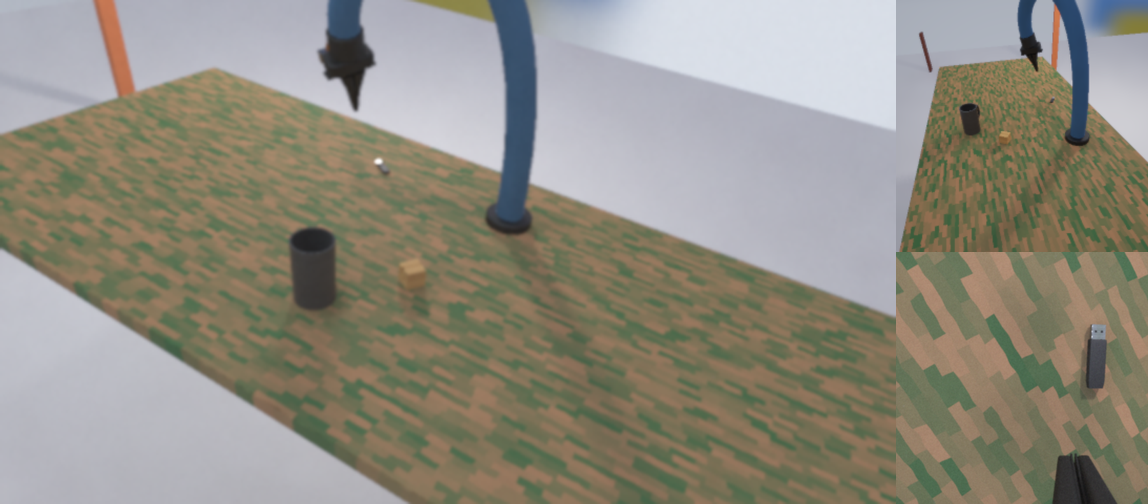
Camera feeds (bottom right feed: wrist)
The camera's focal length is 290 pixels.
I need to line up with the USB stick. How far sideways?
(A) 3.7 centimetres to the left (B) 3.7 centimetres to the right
B
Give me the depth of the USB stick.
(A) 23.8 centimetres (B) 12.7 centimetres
A
